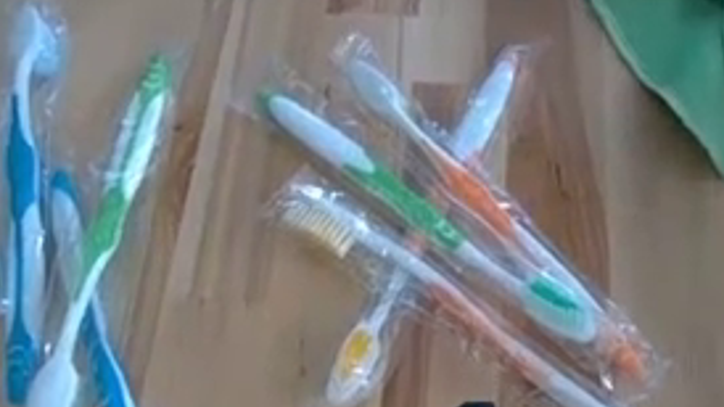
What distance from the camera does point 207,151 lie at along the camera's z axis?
0.39 meters

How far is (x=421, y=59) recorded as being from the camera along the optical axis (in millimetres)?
409

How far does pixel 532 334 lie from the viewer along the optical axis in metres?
0.33

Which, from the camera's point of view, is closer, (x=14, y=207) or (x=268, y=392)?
(x=268, y=392)

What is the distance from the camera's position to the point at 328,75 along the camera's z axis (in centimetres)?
40.8

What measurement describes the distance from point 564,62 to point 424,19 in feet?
0.23

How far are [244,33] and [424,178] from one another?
0.384ft

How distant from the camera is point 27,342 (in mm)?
345

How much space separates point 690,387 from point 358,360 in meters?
0.13

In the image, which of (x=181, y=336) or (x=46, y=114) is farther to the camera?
(x=46, y=114)

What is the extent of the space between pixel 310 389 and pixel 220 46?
175mm

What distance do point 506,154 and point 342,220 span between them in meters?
0.08

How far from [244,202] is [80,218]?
0.202 ft

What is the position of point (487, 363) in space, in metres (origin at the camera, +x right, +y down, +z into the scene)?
(0.048, 0.061, 0.324)

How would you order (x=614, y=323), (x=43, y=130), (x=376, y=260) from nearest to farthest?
(x=614, y=323)
(x=376, y=260)
(x=43, y=130)

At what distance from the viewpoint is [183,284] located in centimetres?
35.9

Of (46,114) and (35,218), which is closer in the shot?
(35,218)

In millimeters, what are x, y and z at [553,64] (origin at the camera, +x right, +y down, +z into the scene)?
(90, -65, 398)

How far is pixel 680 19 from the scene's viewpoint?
0.40 meters

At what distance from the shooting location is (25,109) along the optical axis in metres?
0.40

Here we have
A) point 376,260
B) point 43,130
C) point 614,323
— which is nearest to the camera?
point 614,323

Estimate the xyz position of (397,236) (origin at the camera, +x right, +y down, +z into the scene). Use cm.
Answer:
(1.6, 1.4, 35.5)

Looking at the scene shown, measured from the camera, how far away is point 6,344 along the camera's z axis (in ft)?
1.15
